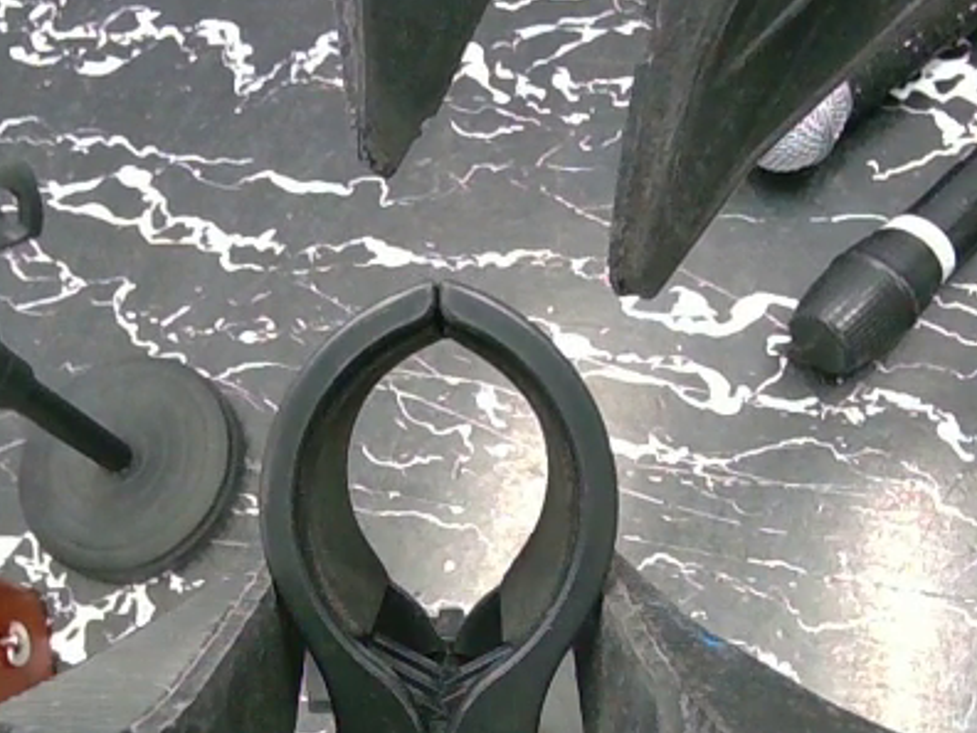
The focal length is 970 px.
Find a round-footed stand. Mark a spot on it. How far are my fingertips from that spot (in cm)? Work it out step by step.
Where the fingertips would meet: pixel (440, 560), depth: about 14.9 cm
Round-footed stand: pixel (122, 526), depth: about 45.8 cm
Forward = object depth - fingertip depth = 45.8 - 14.9 = 30.9 cm
Right of the fingertips: about -15.5 cm
Down from the fingertips: about 2.2 cm
Straight-line distance = sqrt(forward^2 + right^2 + down^2) = sqrt(30.9^2 + (-15.5)^2 + 2.2^2) = 34.6 cm
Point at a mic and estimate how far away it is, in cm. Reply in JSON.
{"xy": [879, 285], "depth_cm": 41.5}
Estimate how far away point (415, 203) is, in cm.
51.5
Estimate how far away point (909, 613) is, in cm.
41.0
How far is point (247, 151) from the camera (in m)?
0.544
